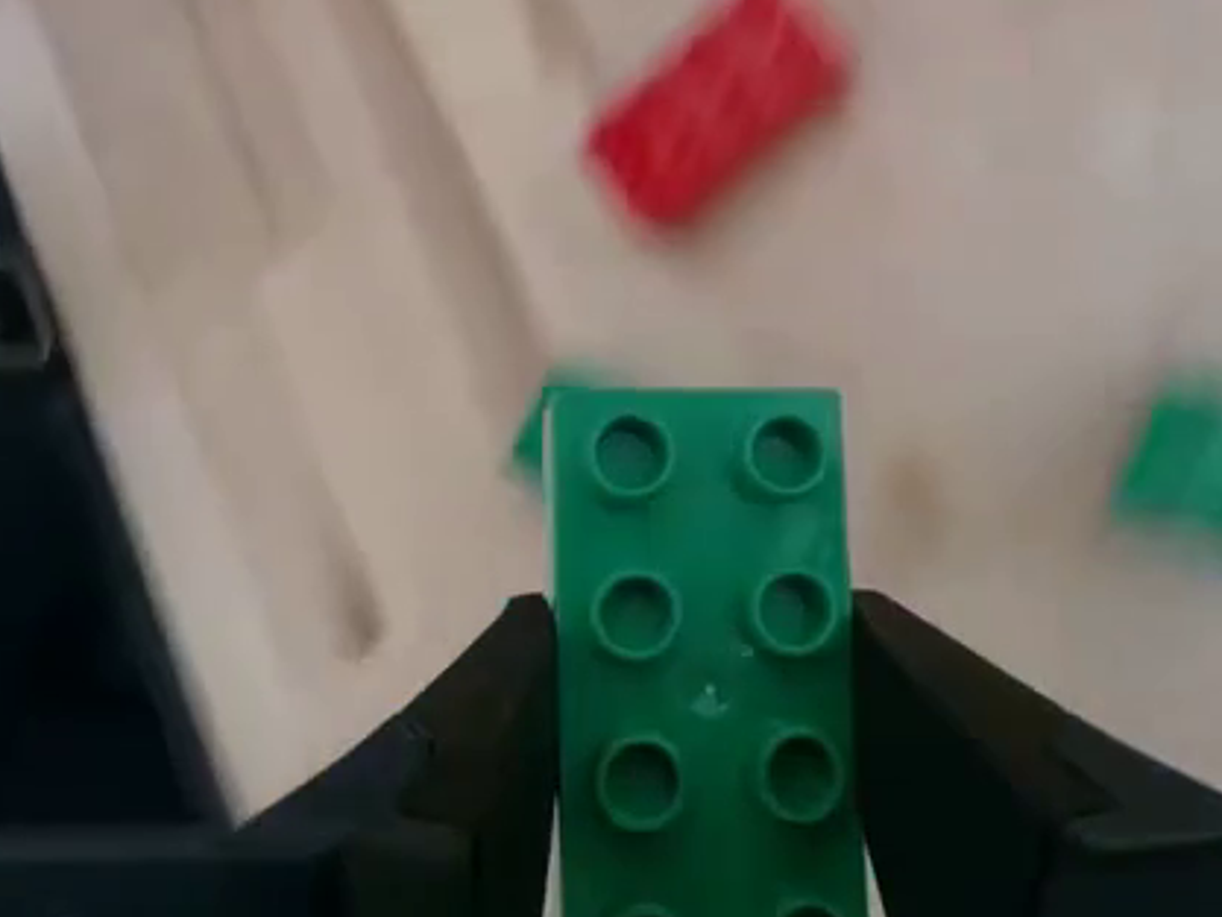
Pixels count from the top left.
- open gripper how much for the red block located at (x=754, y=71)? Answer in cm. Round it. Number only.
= 3
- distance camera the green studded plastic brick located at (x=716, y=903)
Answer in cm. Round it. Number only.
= 9
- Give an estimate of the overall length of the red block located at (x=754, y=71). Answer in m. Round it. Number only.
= 0.06
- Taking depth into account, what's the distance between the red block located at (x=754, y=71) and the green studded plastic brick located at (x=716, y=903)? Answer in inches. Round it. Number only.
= 8
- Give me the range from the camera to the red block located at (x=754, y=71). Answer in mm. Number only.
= 223
